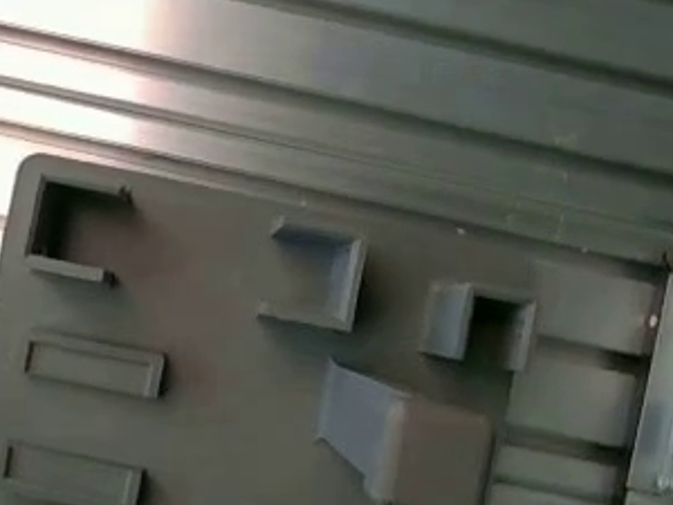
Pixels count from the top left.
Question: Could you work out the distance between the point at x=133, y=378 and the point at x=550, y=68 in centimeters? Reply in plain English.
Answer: About 21.9 cm.

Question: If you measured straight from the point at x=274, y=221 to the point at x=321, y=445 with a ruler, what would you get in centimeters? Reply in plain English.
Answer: About 9.4 cm apart.

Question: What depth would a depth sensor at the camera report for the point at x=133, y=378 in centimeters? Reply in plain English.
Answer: 34.5 cm, roughly.

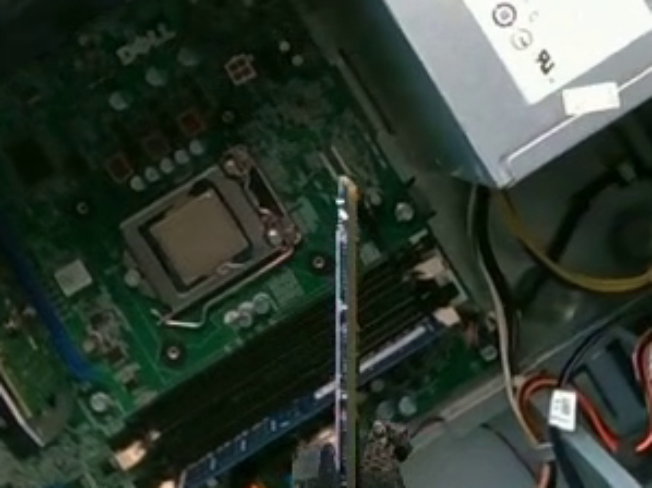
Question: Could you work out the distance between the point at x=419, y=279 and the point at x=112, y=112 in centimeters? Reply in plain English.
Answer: About 15.1 cm.

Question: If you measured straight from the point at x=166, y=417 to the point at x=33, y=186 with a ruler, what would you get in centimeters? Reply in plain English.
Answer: About 11.6 cm apart.

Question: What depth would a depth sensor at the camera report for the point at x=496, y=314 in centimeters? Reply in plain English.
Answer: 39.0 cm, roughly.

